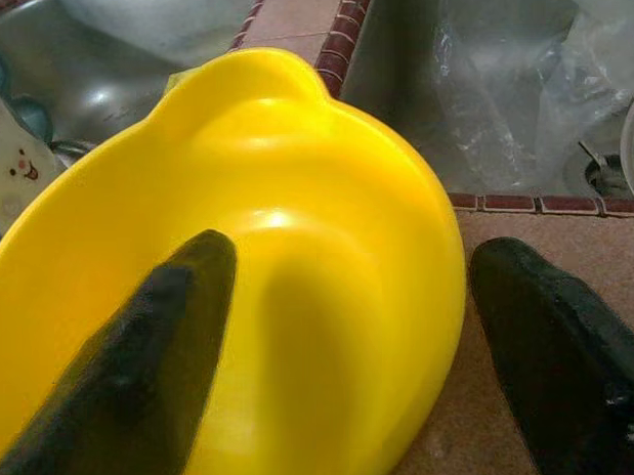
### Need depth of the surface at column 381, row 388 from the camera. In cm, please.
10.2 cm

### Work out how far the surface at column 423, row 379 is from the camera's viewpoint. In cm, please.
7.4 cm

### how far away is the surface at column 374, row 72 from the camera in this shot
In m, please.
0.308 m

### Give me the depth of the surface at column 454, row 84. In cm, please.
36.4 cm

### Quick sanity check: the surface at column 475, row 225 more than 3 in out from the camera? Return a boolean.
true

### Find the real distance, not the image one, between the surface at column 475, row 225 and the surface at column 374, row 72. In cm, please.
19.5 cm

